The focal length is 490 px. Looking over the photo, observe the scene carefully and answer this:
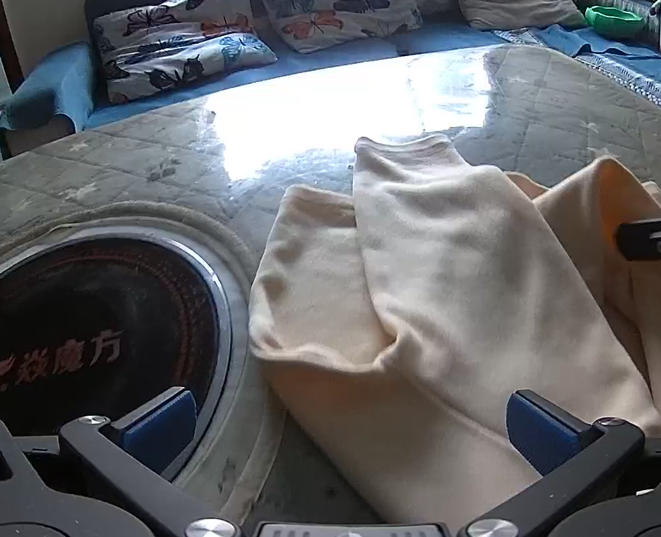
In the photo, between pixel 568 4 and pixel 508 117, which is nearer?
pixel 508 117

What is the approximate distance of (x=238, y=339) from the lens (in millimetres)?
248

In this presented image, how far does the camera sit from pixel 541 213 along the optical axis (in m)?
0.234

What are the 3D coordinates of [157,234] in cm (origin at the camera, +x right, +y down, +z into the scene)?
(-12.3, -2.4, 32.8)

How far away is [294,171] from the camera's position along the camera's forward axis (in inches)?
14.37

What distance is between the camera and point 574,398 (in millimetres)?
174

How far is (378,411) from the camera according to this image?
180mm

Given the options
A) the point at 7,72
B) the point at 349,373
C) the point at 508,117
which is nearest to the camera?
the point at 349,373

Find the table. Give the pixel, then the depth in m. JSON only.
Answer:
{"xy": [545, 111], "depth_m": 0.418}

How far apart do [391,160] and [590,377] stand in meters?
0.231

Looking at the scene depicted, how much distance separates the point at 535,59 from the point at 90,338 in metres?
0.577

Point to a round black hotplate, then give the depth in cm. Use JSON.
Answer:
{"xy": [70, 345], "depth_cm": 25.7}

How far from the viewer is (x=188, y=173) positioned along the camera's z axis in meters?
0.381

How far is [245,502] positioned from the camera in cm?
17.8

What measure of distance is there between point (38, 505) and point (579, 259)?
23.5 centimetres

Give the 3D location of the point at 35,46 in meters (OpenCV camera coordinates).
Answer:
(-1.263, -0.940, 1.615)

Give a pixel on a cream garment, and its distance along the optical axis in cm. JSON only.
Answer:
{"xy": [454, 300], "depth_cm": 22.4}

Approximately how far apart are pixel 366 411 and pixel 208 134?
0.336 m

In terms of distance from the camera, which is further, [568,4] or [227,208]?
[568,4]

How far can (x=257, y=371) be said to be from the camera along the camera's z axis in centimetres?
23.1
